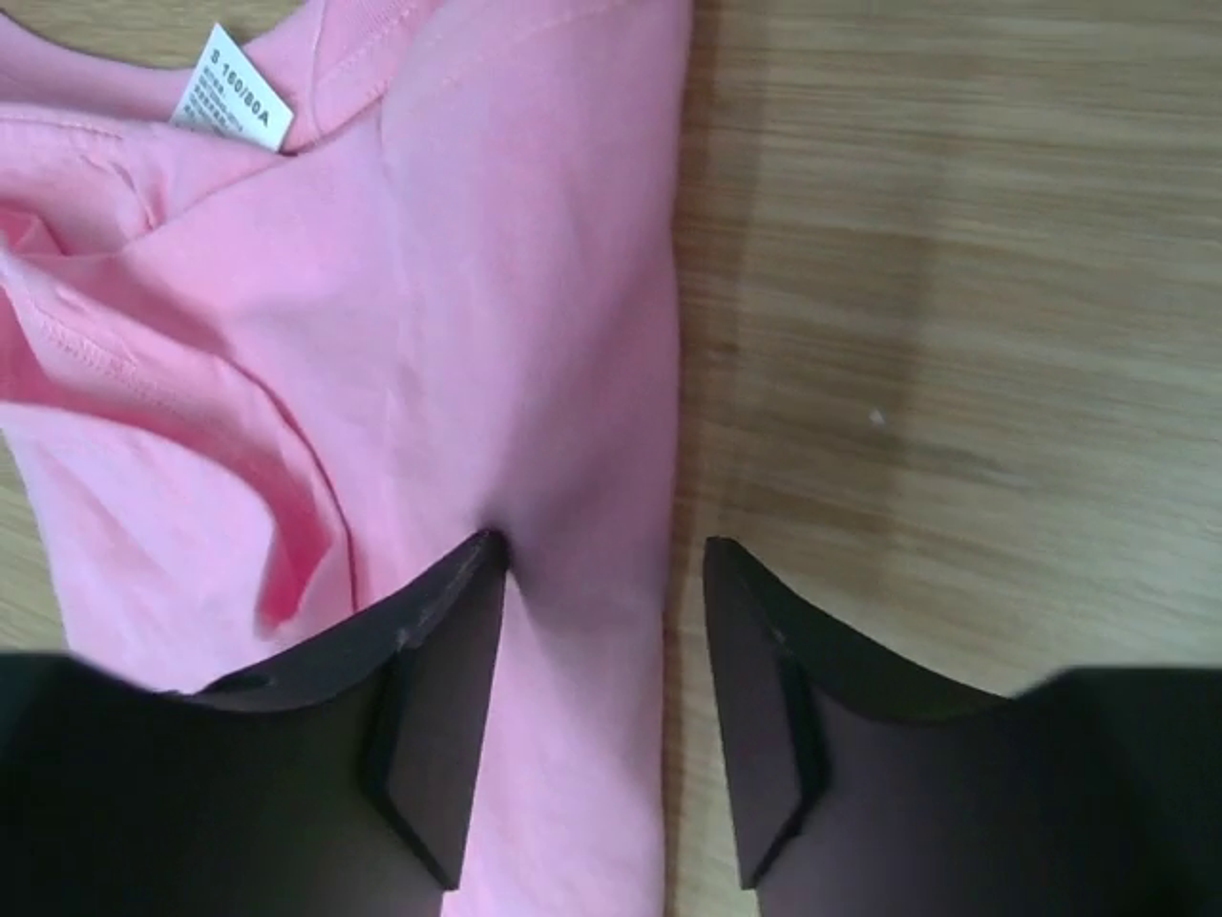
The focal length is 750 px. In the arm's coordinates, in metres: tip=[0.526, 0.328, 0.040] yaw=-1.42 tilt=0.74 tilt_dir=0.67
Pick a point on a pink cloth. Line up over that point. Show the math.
Pink cloth: at (319, 362)
Spot straight below the gripper: (602, 545)
Gap right in the picture ≈ -0.075 m
Gap up in the picture ≈ 0.032 m
Picture right, in the arm's axes = (cos(yaw), sin(yaw)) = (cos(-1.42), sin(-1.42)) = (0.150, -0.989)
Picture up, in the arm's axes = (-sin(yaw), cos(yaw)) = (0.989, 0.150)
Move = gap right · picture right + gap up · picture up = -0.075 · (0.150, -0.989) + 0.032 · (0.989, 0.150) = (0.020, 0.079) m
Goal = tip + move = (0.526, 0.328) + (0.020, 0.079) = (0.546, 0.407) m
Distance to move = √(0.020² + 0.079²) = 0.081 m
Lined up before moving (within 0.02 m)? 0.081 ≥ 0.02, so no
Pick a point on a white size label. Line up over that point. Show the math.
White size label: at (226, 100)
Spot straight below the gripper: (602, 545)
Gap right in the picture ≈ -0.097 m
Gap up in the picture ≈ 0.091 m
Picture right, in the arm's axes = (cos(yaw), sin(yaw)) = (cos(-1.42), sin(-1.42)) = (0.150, -0.989)
Picture up, in the arm's axes = (-sin(yaw), cos(yaw)) = (0.989, 0.150)
Move = gap right · picture right + gap up · picture up = -0.097 · (0.150, -0.989) + 0.091 · (0.989, 0.150) = (0.075, 0.110) m
Goal = tip + move = (0.526, 0.328) + (0.075, 0.110) = (0.601, 0.438) m
Distance to move = √(0.075² + 0.110²) = 0.133 m
Lined up before moving (within 0.02 m)? 0.133 ≥ 0.02, so no
